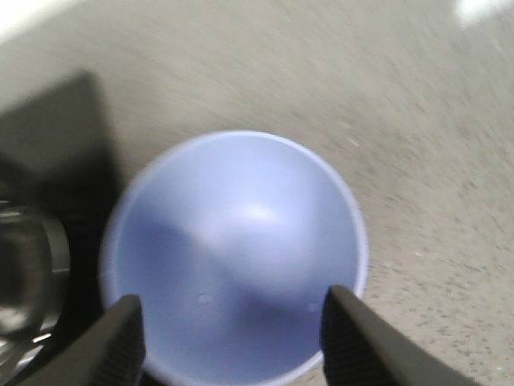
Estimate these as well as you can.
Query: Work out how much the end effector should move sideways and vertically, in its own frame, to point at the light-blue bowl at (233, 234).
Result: It's 0.2 centimetres right and 5.9 centimetres down.
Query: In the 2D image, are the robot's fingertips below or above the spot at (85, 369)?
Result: The robot's fingertips appear above the spot at (85, 369) in the 2D image.
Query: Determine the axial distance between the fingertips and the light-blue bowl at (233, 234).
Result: The light-blue bowl at (233, 234) is 18.5 centimetres ahead.
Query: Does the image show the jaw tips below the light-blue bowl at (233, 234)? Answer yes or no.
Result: Yes.
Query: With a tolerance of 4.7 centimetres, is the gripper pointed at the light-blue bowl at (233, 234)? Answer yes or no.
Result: no
